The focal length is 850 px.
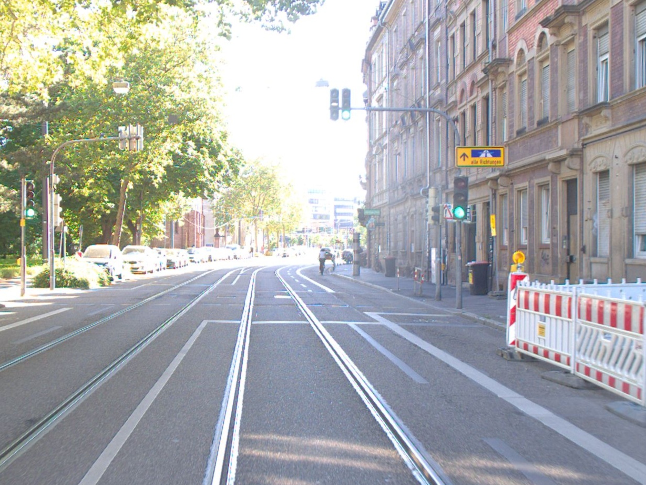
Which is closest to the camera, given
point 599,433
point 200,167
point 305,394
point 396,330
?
point 599,433

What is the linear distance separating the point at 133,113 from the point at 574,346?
3613 cm

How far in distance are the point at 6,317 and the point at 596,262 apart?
13.7 meters

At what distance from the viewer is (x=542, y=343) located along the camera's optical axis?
38.0 ft

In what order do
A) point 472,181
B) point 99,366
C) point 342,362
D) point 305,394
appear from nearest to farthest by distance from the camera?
point 305,394, point 99,366, point 342,362, point 472,181

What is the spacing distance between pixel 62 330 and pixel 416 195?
1107 inches

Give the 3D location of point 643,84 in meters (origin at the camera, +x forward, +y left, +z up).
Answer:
(18.42, -6.83, 3.20)

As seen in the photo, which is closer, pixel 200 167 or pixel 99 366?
pixel 99 366

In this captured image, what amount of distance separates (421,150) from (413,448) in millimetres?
35973

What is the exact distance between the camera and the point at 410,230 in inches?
1751

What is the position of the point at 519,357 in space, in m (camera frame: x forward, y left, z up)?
(12.43, -2.84, -1.59)

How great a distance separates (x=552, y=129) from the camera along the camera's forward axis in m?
23.2

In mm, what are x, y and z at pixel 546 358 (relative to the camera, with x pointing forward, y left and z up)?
(11332, -2947, -1455)

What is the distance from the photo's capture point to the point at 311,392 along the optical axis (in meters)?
9.21

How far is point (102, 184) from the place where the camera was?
153 ft

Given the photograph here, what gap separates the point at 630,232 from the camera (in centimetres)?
1849

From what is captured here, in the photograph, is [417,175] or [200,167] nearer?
[417,175]

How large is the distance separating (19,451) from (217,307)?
15.2m

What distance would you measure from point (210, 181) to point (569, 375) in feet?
187

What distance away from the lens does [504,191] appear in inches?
1089

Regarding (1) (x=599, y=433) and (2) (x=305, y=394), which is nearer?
(1) (x=599, y=433)

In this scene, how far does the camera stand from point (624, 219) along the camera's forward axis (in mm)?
18639

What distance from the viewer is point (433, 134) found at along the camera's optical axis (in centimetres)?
3877
